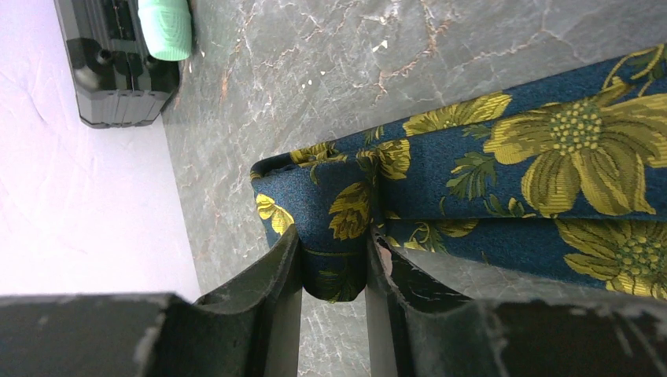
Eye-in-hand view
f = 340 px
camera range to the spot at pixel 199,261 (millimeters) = 484
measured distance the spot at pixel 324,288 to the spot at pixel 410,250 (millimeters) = 54
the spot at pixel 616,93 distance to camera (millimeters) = 82
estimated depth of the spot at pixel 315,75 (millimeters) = 191
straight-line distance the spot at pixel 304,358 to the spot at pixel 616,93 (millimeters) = 265
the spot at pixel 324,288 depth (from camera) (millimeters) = 121
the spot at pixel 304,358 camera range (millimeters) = 271
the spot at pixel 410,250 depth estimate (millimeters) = 158
